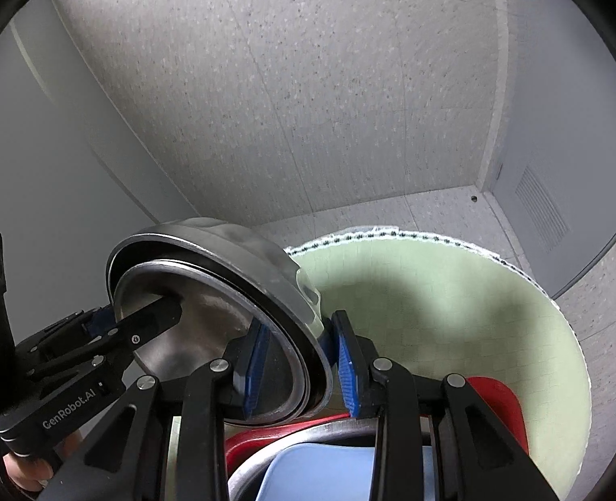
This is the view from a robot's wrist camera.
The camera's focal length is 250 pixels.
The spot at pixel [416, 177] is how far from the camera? 128.5 cm
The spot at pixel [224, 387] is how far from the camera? 7.0 cm
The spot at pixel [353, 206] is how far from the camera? 147.3 cm
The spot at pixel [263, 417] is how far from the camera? 12.3 cm
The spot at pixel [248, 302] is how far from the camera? 9.2 cm
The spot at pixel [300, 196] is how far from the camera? 139.5 cm
